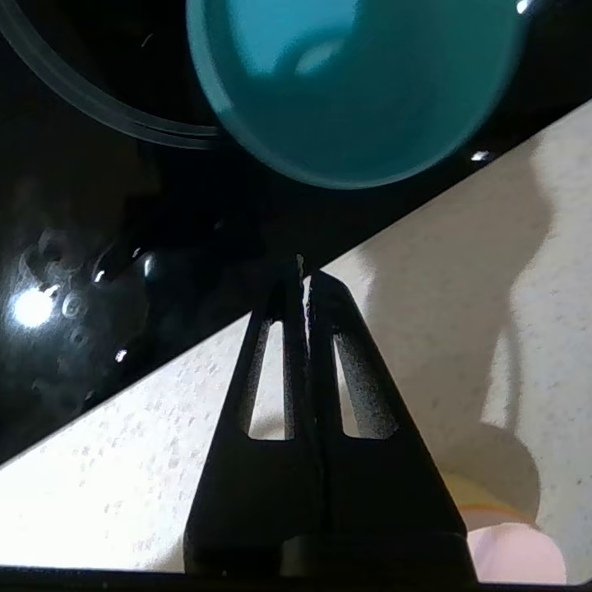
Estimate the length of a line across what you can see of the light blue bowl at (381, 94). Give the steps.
True size ~ 10.5 cm
Edges: (205, 94), (501, 94)
Apparent size = 501 - 205 = 296 px
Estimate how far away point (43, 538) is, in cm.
28.3
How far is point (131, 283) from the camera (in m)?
0.248
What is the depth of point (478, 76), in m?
0.192
